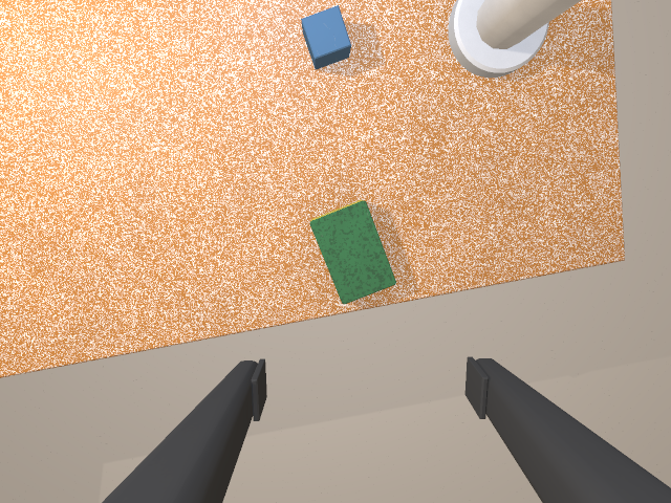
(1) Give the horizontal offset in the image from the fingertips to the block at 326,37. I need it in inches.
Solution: left by 0.7 inches
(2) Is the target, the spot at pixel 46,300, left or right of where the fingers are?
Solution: left
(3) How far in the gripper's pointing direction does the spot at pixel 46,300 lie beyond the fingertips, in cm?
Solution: 26.3 centimetres
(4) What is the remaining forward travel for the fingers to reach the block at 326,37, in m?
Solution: 0.242 metres
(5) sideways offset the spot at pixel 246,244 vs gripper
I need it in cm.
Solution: left by 10.3 centimetres
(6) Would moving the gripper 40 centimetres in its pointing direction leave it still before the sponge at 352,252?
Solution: no
